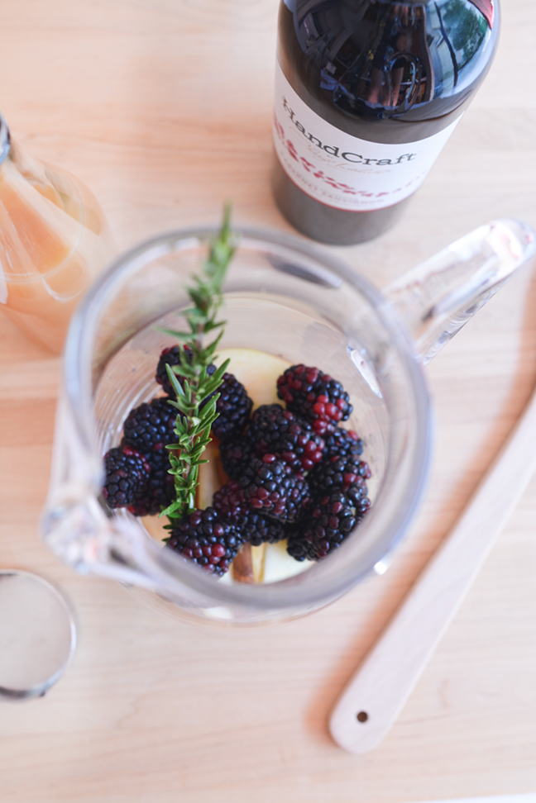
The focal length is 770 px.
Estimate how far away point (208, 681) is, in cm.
36.2
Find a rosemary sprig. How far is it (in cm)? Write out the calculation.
Location: (198, 375)
Endpoints: (175, 519), (227, 206)
Span in the image = √((227 − 175)² + (519 − 206)²) = 317 px
True span ≈ 10.2 cm
Distance = focal length × true span / span in the image = 770 × 10.2 / 317 = 24.8 cm
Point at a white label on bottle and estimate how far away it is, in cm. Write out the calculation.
Location: (346, 157)
Endpoints: (274, 132), (421, 183)
Span in the image = √((421 − 274)² + (183 − 132)²) = 156 px
True span ≈ 6.4 cm
Distance = focal length × true span / span in the image = 770 × 6.4 / 156 = 31.6 cm
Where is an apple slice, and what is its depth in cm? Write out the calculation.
Location: (256, 372)
Endpoints: (222, 349), (279, 400)
Span in the image = √((279 − 222)² + (400 − 349)²) = 76 px
True span ≈ 3.5 cm
Distance = focal length × true span / span in the image = 770 × 3.5 / 76 = 35.5 cm
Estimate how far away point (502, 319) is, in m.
0.401
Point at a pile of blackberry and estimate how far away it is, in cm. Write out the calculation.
Location: (259, 470)
Endpoints: (105, 468), (368, 468)
Span in the image = 368 − 105 = 263 px
True span ≈ 10.5 cm
Distance = focal length × true span / span in the image = 770 × 10.5 / 263 = 30.7 cm
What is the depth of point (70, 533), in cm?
22.0
